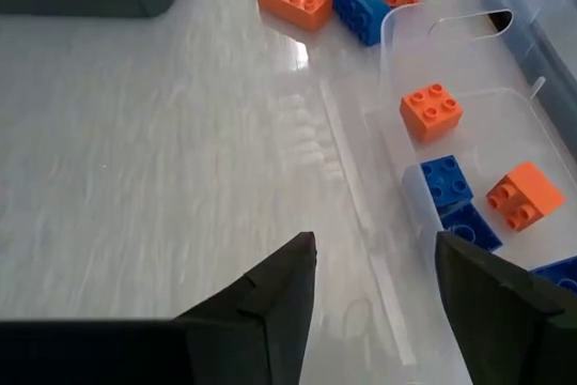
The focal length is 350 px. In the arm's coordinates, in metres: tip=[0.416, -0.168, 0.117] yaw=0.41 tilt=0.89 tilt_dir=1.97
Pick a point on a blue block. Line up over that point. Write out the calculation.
Blue block: at (567, 273)
Where the gripper would land: (352, 320)
Offset right in the image ≈ 0.120 m
Offset up in the image ≈ 0.020 m
Image right, in the arm's axes = (cos(yaw), sin(yaw)) = (cos(0.41), sin(0.41)) = (0.917, 0.399)
Image up, in the arm's axes = (-sin(yaw), cos(yaw)) = (-0.399, 0.917)
Move = offset right · image right + offset up · image up = 0.120 · (0.917, 0.399) + 0.020 · (-0.399, 0.917) = (0.102, 0.066) m
Goal = tip + move = (0.416, -0.168) + (0.102, 0.066) = (0.518, -0.102) m
Distance to move = √(0.102² + 0.066²) = 0.121 m
Lined up before the move (within 0.02 m)? 0.121 ≥ 0.02, so no
